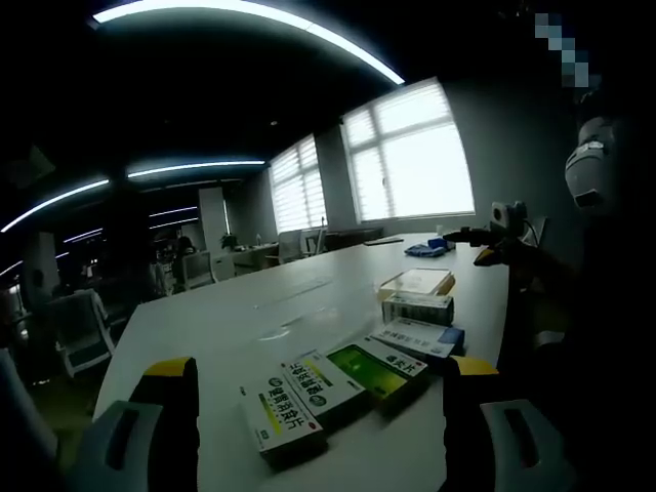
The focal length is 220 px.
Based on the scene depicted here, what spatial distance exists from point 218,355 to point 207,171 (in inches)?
212.94

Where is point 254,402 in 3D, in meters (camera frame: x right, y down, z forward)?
(-0.077, 0.156, 0.195)

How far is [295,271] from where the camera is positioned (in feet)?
3.489

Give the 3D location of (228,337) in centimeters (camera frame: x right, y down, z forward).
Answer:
(-21.4, 17.1, 42.9)

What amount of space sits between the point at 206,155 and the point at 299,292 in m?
4.306

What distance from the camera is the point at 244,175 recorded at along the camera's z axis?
5.424 meters

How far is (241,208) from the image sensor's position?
5896 millimetres

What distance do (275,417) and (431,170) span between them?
274.2 centimetres

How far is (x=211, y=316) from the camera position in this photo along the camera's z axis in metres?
0.576

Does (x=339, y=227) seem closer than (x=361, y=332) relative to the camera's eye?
No

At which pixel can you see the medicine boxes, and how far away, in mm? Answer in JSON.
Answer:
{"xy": [349, 379], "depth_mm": 221}

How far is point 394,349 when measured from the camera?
27.6 cm

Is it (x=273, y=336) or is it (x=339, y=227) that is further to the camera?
(x=339, y=227)

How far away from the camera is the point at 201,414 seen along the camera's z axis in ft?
0.642

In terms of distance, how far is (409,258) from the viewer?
951 mm

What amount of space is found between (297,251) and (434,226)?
2030 mm

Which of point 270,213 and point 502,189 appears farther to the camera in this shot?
point 270,213

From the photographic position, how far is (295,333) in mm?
420
